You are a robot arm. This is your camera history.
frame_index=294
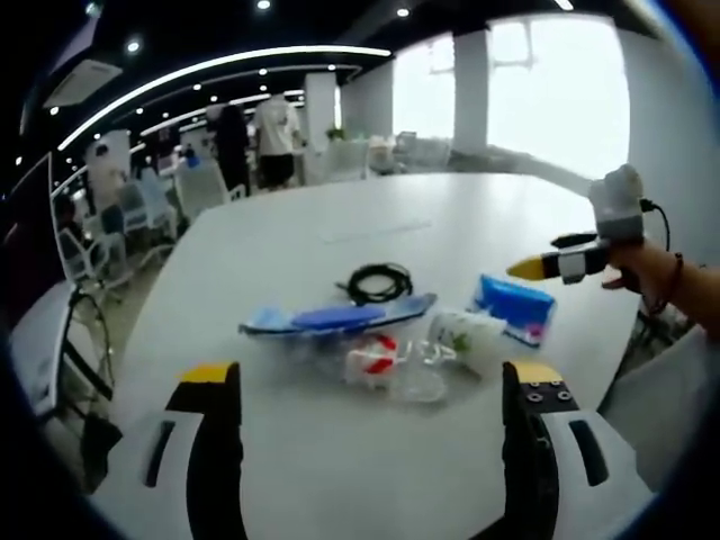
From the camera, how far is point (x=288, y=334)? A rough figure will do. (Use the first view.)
0.22 metres.
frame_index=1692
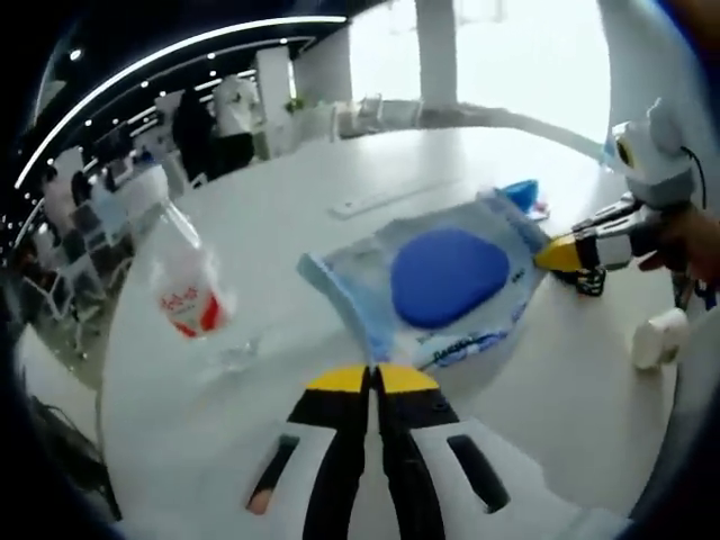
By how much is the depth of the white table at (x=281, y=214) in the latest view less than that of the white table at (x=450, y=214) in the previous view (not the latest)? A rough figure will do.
0.29 metres.
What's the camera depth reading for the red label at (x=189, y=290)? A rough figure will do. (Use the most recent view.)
0.12 metres.
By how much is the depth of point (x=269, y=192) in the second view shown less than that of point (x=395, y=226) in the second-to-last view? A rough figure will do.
0.12 metres.
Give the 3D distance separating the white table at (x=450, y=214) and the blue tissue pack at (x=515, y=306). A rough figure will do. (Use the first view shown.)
0.45 metres.
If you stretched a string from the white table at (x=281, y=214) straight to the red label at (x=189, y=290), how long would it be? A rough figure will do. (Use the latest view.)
0.31 metres.
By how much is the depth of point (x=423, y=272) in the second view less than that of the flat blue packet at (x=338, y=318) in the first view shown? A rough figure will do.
0.08 metres.
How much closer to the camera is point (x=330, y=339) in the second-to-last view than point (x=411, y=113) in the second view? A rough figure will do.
1.86 metres.
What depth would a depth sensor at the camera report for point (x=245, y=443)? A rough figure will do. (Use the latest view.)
0.13 metres.
